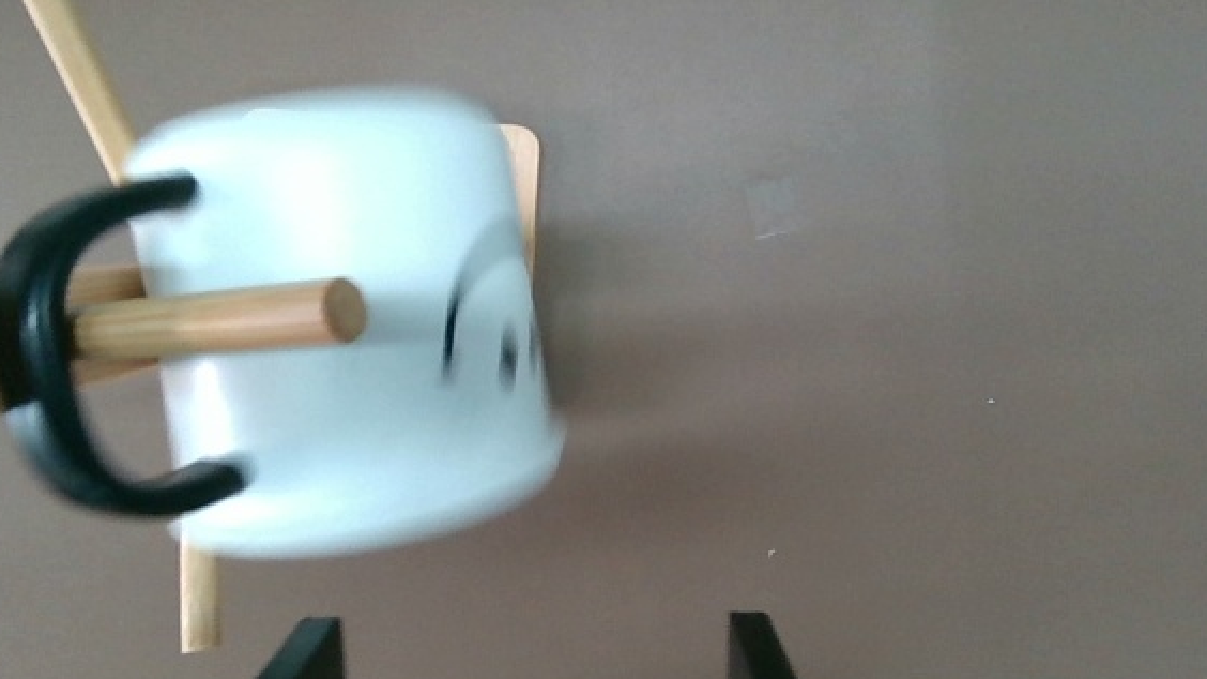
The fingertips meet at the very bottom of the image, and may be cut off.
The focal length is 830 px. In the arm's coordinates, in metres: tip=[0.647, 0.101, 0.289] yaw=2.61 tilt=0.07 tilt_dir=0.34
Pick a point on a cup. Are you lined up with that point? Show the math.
Cup: pixel (405, 433)
Spot straight below the gripper: (598, 370)
Offset right in the image ≈ -0.027 m
Offset up in the image ≈ 0.041 m (measured parallel to the ground, though from here the point appears below the landing spot)
Image right, in the arm's axes = (cos(yaw), sin(yaw)) = (cos(2.61), sin(2.61)) = (-0.862, 0.507)
Image up, in the arm's axes = (-sin(yaw), cos(yaw)) = (-0.507, -0.862)
Move = offset right * image right + offset up * image up = -0.027 * (-0.862, 0.507) + 0.041 * (-0.507, -0.862) = (0.002, -0.049) m
Goal = tip + move = (0.647, 0.101) + (0.002, -0.049) = (0.649, 0.052) m
Length of the move = sqrt(0.002^2 + (-0.049)^2) = 0.049 m
Lined up (within 0.02 m)? 0.049 >= 0.02, so no
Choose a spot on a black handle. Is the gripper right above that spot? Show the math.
Black handle: pixel (24, 305)
Spot straight below the gripper: (598, 370)
Offset right in the image ≈ -0.081 m
Offset up in the image ≈ 0.073 m
Image right, in the arm's axes = (cos(yaw), sin(yaw)) = (cos(2.61), sin(2.61)) = (-0.862, 0.507)
Image up, in the arm's axes = (-sin(yaw), cos(yaw)) = (-0.507, -0.862)
Move = offset right * image right + offset up * image up = -0.081 * (-0.862, 0.507) + 0.073 * (-0.507, -0.862) = (0.033, -0.104) m
Goal = tip + move = (0.647, 0.101) + (0.033, -0.104) = (0.680, -0.003) m
Length of the move = sqrt(0.033^2 + (-0.104)^2) = 0.109 m
Lined up (within 0.02 m)? 0.109 >= 0.02, so no
